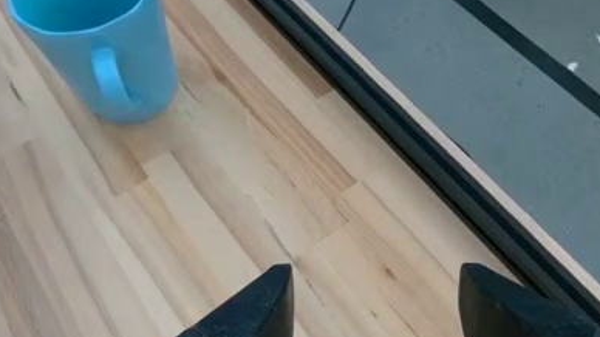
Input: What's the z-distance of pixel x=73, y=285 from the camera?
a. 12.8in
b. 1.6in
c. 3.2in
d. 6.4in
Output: a
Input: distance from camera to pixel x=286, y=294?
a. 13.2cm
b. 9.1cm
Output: b
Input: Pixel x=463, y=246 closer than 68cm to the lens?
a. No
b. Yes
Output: b
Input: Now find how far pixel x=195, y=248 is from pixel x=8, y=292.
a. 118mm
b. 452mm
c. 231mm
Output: a
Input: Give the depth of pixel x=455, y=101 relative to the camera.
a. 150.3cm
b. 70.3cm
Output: a
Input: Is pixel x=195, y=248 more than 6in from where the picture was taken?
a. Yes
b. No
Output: a
